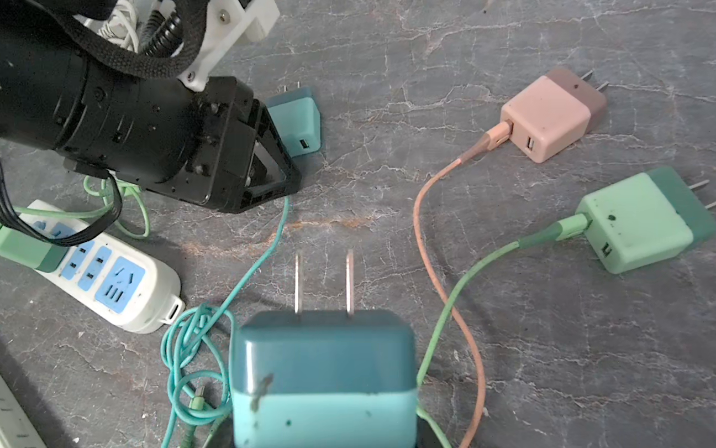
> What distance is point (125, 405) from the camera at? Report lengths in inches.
approximately 9.8 in
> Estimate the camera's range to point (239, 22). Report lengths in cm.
approximately 22.0 cm
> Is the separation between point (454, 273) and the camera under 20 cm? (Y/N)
N
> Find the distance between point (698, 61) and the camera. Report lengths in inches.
approximately 10.5 in
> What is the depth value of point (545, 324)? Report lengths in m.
approximately 0.216 m
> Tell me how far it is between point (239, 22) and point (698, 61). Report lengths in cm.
approximately 29.7 cm
